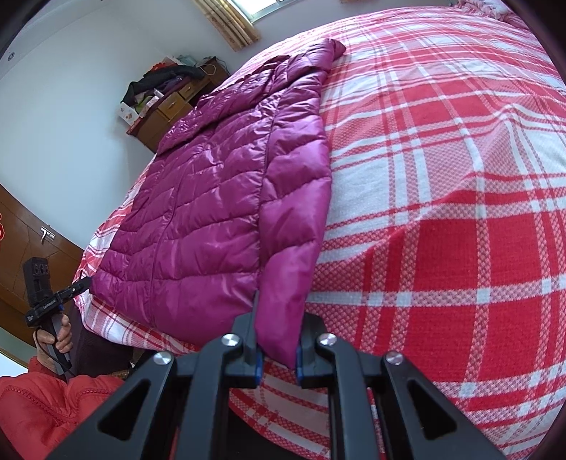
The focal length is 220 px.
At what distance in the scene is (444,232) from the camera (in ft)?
0.30

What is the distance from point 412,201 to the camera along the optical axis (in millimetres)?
116

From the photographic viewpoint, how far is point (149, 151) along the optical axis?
6.221 feet

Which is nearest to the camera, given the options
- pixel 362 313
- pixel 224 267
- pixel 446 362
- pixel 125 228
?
pixel 446 362

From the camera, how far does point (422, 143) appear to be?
0.13 m

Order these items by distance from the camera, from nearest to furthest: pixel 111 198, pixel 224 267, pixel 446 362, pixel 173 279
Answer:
pixel 446 362, pixel 224 267, pixel 173 279, pixel 111 198

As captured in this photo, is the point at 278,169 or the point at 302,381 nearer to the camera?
the point at 302,381

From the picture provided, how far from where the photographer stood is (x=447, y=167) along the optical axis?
10.9cm

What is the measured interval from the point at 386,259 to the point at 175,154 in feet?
1.41

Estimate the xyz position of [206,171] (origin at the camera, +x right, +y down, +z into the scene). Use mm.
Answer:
(-95, -74, 260)

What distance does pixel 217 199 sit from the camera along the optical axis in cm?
20.8

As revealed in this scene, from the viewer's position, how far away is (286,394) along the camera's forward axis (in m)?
0.10

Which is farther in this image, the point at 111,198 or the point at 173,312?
the point at 111,198

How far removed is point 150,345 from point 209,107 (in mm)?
439

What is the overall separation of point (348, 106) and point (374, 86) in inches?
2.03

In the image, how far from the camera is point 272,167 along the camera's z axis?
0.583ft

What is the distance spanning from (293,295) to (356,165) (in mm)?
107

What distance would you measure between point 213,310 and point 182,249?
0.09m

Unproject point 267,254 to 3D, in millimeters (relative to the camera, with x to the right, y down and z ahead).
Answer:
(-10, 16, 141)

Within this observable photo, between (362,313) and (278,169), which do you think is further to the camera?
(278,169)

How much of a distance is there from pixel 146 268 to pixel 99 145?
2140 mm

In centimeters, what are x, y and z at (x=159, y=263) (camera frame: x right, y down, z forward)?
(-14.1, 3.7, 22.6)

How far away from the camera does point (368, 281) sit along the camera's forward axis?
0.11 m
